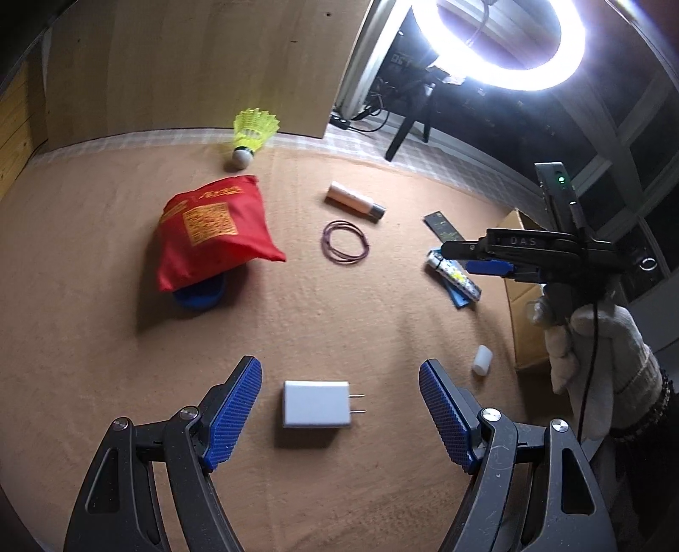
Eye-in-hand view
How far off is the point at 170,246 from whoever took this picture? About 17.0 cm
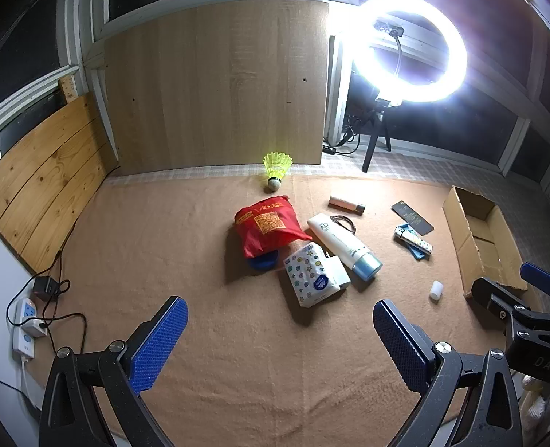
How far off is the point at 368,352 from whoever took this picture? About 25.1 cm
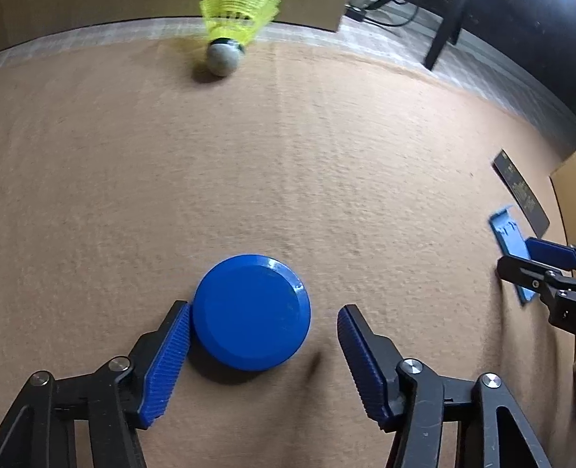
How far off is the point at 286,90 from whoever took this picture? About 20.0 cm
